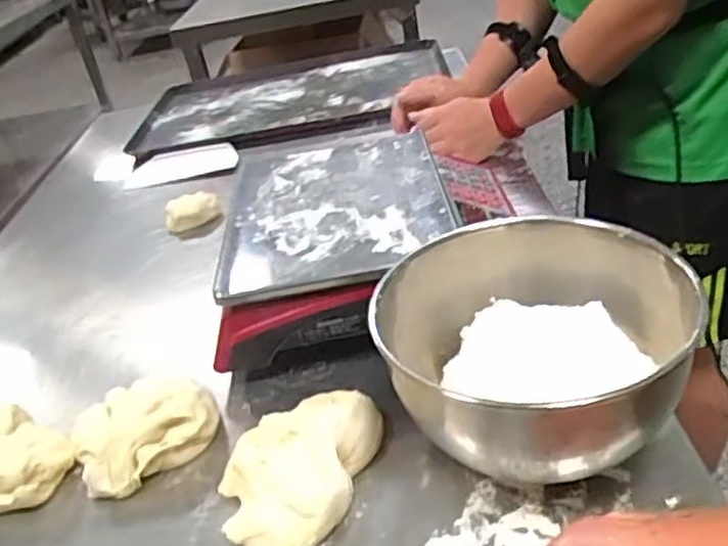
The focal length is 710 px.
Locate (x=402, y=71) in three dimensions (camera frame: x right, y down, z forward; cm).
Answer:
(7.4, -38.9, 137.1)

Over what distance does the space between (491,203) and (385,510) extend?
1.248ft

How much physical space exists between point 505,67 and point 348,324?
0.551 metres

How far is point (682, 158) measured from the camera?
2.951 feet

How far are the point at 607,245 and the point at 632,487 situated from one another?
183 millimetres

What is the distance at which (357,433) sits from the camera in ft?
1.816

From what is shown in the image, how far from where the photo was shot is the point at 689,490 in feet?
1.610

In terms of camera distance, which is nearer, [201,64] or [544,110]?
[544,110]

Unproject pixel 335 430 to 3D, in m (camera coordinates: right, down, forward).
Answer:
(-0.022, 0.122, 0.547)

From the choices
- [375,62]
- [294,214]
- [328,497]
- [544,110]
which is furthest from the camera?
[375,62]

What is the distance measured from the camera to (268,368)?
0.682m

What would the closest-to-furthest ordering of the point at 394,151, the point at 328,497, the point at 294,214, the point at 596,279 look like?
the point at 328,497 < the point at 596,279 < the point at 294,214 < the point at 394,151

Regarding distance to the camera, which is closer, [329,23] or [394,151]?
[394,151]

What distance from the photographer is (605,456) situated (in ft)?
1.522

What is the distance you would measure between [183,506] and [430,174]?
1.308 feet

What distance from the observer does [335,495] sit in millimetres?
519

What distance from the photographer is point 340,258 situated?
0.630 meters

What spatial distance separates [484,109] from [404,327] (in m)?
0.479

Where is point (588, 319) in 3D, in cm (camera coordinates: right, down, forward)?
(19.0, 3.9, 60.2)

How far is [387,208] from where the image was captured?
694 mm

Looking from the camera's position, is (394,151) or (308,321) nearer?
(308,321)

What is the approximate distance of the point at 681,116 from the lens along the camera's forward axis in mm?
882

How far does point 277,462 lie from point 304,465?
0.022m
